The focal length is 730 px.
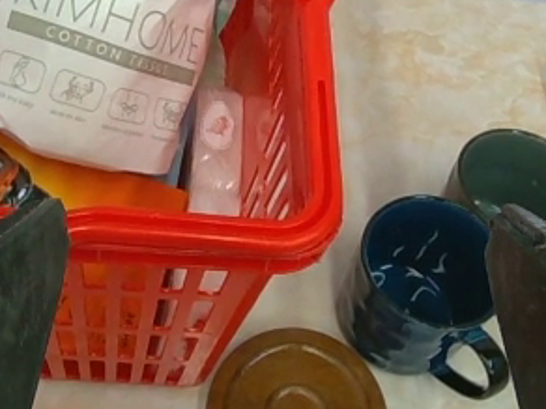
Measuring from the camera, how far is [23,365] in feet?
0.427

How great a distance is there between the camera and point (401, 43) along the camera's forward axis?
25.75 inches

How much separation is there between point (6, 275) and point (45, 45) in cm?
23.2

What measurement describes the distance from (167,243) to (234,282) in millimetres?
63

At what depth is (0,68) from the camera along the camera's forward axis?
0.329 m

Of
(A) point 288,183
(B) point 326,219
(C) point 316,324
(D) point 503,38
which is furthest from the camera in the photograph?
(D) point 503,38

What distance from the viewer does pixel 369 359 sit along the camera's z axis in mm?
475

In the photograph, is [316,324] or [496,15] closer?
[316,324]

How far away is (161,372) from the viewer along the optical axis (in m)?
0.417

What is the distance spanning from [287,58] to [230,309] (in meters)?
0.115

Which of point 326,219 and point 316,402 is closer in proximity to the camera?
point 326,219

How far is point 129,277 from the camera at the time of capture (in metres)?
0.293

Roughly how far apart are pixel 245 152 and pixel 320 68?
12.1cm

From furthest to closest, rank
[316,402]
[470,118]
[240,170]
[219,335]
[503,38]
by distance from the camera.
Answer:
[503,38], [470,118], [316,402], [240,170], [219,335]

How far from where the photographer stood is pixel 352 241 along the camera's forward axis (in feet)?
1.743

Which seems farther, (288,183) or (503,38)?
(503,38)

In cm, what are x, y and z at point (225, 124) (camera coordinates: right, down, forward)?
(-2.7, -4.6, 41.2)

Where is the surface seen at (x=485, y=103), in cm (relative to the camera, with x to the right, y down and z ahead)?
(18.4, -8.8, 62.8)

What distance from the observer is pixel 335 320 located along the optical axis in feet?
1.627

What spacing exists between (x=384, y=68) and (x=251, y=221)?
0.423 metres

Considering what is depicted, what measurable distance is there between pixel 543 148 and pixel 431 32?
0.217 metres

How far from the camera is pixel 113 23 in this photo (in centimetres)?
33.4

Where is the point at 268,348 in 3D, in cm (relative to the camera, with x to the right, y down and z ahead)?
(-0.3, 8.9, 46.7)
